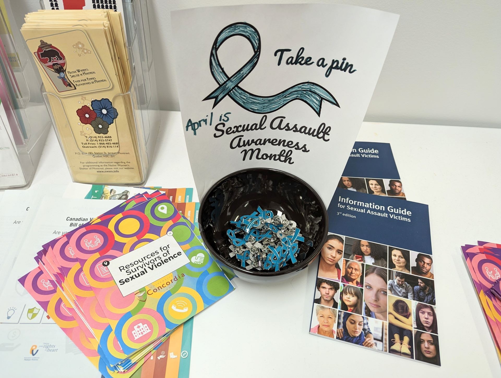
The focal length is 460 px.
- the black ceramic bowl at (x=268, y=198) breadth: 14.6 cm.
- the white poster at (x=277, y=86) measured width: 21.4 cm.
